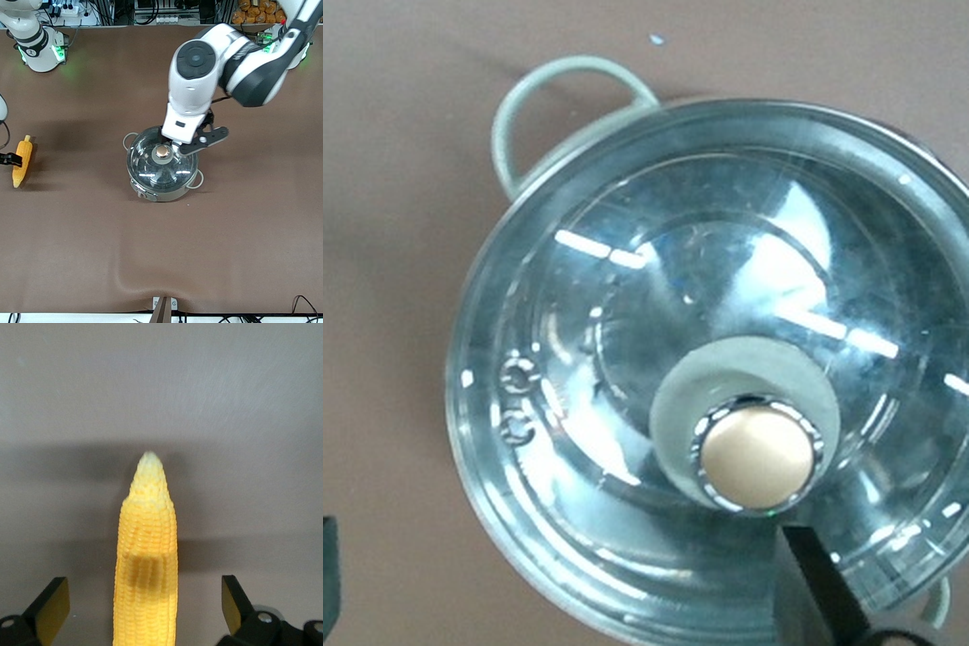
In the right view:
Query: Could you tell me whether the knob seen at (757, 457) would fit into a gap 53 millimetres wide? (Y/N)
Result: Y.
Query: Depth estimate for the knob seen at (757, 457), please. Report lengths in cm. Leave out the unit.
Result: 24.5
